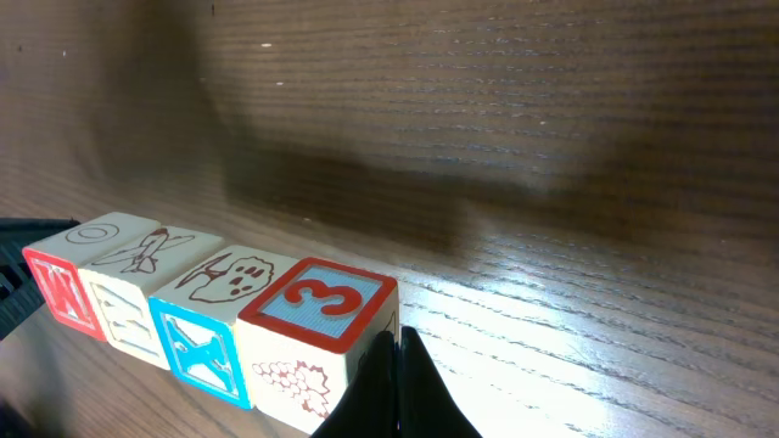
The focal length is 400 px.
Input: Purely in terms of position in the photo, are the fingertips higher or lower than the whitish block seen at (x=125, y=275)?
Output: lower
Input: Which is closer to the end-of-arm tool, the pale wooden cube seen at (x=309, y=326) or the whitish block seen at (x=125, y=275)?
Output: pale wooden cube
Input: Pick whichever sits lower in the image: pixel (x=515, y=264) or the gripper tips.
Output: the gripper tips
